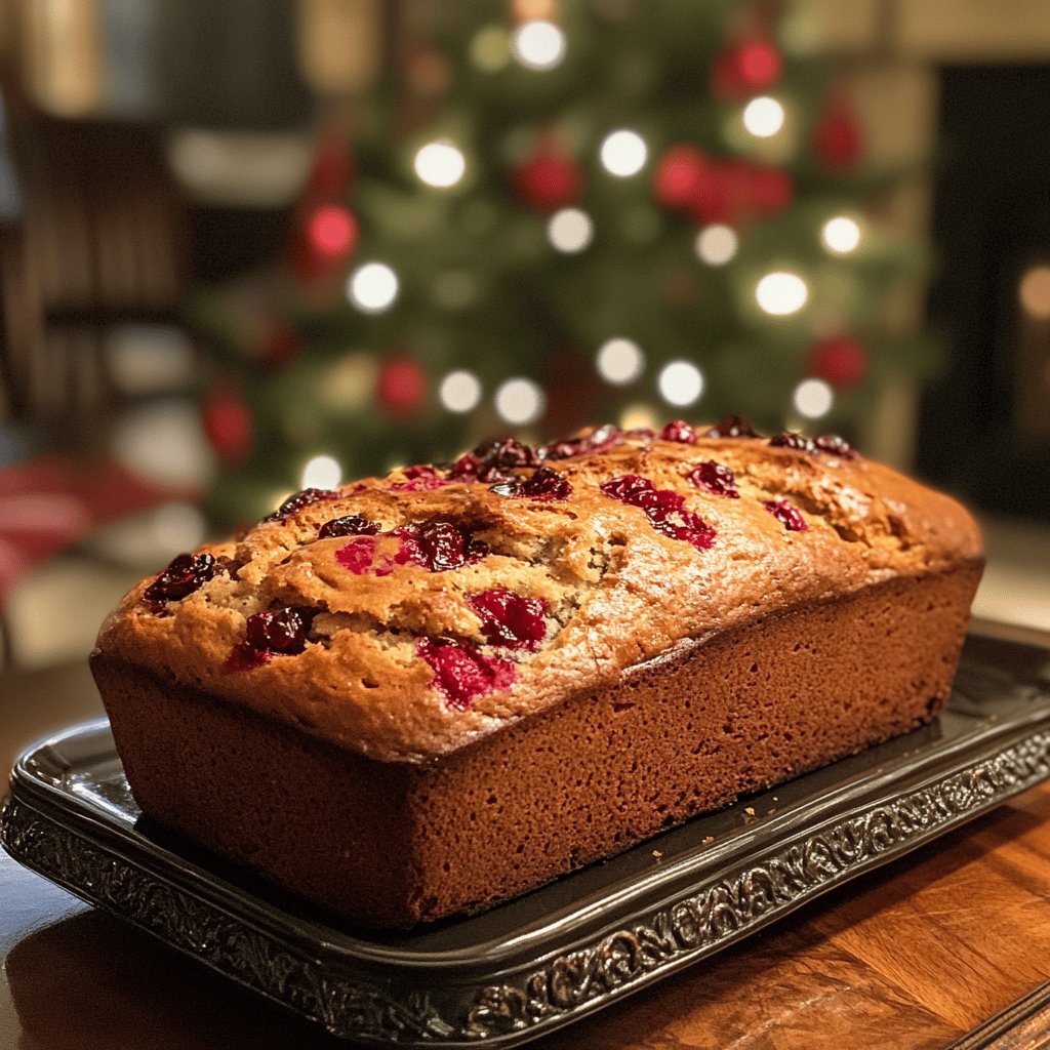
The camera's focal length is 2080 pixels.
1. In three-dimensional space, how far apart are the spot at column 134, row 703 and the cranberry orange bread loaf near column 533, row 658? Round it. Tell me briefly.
It's about 10 centimeters.
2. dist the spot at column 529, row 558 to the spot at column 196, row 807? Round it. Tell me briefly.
About 10 centimeters, straight-line.
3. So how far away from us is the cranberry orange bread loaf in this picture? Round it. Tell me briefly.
That's 50 centimeters.
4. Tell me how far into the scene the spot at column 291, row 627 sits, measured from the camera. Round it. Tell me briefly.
Its depth is about 49 centimeters.
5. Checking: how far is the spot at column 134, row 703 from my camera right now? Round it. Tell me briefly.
It's roughly 52 centimeters from the lens.
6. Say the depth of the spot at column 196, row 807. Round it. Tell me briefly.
About 51 centimeters.
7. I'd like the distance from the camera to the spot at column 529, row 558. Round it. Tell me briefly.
I'd say 52 centimeters.
